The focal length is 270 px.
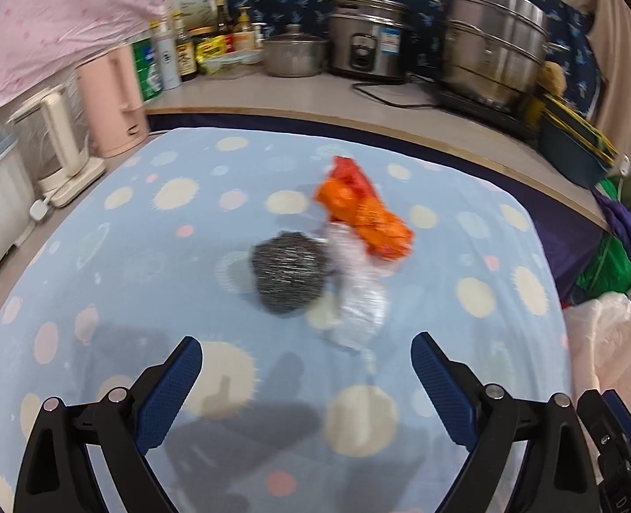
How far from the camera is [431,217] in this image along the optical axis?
0.971 feet

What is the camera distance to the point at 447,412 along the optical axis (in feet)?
0.246

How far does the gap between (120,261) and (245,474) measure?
0.765ft

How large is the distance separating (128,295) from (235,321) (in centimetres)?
11.1

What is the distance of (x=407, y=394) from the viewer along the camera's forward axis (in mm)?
174

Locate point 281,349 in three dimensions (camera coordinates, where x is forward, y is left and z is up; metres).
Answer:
(0.194, 0.025, -0.069)

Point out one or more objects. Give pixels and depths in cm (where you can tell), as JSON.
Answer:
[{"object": "round grey steel-wool scouring ball", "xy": [287, 274], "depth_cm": 18.5}, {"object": "crumpled clear plastic wrapper", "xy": [358, 301]}, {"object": "crinkled orange-and-red snack packet", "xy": [363, 209], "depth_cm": 22.4}, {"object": "pale blue spotted cloth", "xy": [95, 290], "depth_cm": 20.7}]

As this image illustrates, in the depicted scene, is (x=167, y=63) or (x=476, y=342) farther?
(x=167, y=63)

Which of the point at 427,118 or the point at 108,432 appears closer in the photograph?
the point at 108,432

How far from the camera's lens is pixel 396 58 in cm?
56.7

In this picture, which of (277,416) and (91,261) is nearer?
(277,416)

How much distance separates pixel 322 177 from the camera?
1.106 feet

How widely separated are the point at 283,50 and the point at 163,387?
0.759 meters

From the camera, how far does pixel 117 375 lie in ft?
0.525

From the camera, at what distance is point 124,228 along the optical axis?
26.5cm

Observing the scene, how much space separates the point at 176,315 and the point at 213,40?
884 millimetres

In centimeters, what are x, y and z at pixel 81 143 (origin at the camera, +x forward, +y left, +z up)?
(38.5, 49.7, 24.4)

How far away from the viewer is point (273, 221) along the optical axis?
0.280 metres
